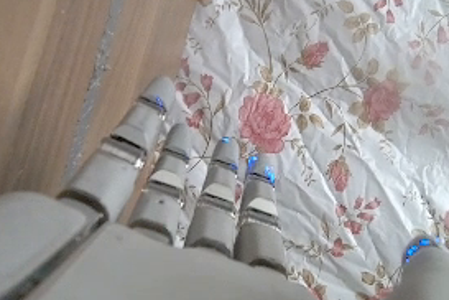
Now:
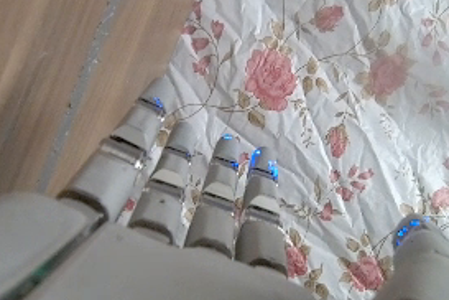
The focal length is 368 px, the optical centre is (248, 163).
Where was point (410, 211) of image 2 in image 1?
[422, 235]
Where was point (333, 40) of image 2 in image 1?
[322, 75]
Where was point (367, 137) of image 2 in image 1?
[369, 166]
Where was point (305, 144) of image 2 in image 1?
[306, 182]
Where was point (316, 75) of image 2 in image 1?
[310, 111]
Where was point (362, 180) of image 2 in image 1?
[369, 210]
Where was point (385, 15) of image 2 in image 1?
[371, 44]
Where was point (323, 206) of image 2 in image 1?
[333, 243]
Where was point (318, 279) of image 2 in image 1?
out of view
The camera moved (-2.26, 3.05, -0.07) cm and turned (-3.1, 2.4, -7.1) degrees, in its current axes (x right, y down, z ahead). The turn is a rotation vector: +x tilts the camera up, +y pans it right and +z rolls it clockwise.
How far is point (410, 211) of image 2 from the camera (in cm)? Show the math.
Match in image 1: (422, 235)
Lens distortion: small, but non-square pixels can throw off triangulation
Estimated depth ~ 54.6 cm
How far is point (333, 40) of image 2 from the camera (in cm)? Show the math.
Match in image 1: (322, 75)
Lens distortion: small, but non-square pixels can throw off triangulation
Estimated depth ~ 53.6 cm
